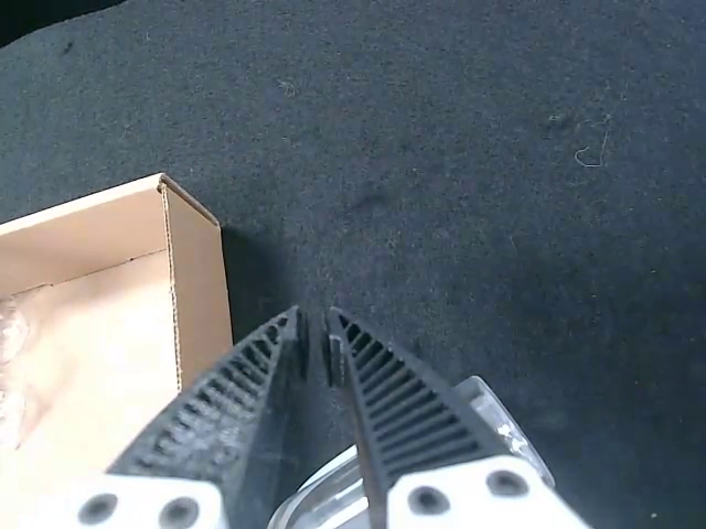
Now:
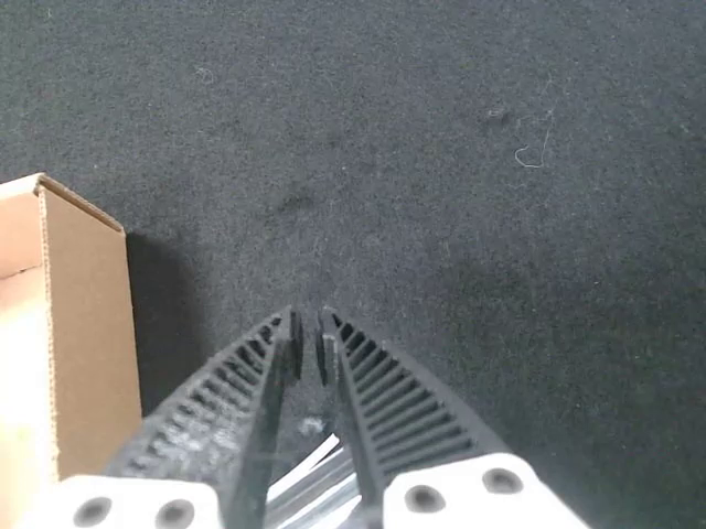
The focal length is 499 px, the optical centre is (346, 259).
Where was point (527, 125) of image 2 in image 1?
[587, 128]
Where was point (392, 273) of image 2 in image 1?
[460, 263]
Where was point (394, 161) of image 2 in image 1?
[461, 162]
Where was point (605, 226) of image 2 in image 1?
[662, 220]
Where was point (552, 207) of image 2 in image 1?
[611, 203]
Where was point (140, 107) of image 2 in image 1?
[230, 118]
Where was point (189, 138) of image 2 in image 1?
[273, 144]
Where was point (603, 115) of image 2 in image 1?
[660, 118]
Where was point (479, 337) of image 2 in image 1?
[542, 321]
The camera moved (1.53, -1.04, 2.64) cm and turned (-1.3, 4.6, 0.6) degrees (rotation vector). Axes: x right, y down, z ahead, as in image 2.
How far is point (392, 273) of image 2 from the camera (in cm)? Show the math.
In image 1: (460, 263)
Lens distortion: small
With the camera's turn undone = (460, 263) rotated by (1.3, -4.6, -0.6) degrees = (419, 251)
Shift in x = 419 - 392 = 27 px
Pixels from centre = 419 - 346 = 73 px
Depth = (focal length · move right - pixels from centre · move ahead) / shift = (499 · 1.53 - 73 · 2.64) / 27 = (763.47 - 192.72) / 27 = 570.75 / 27 = 21.1 cm
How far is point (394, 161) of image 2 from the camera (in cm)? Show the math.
In image 1: (461, 162)
Lens distortion: small
With the camera's turn undone = (461, 162) rotated by (1.3, -4.6, -0.6) degrees = (419, 151)
Shift in x = 419 - 394 = 25 px
Pixels from centre = 419 - 346 = 73 px
Depth = (focal length · move right - pixels from centre · move ahead) / shift = (499 · 1.53 - 73 · 2.64) / 25 = (763.47 - 192.72) / 25 = 570.75 / 25 = 22.8 cm
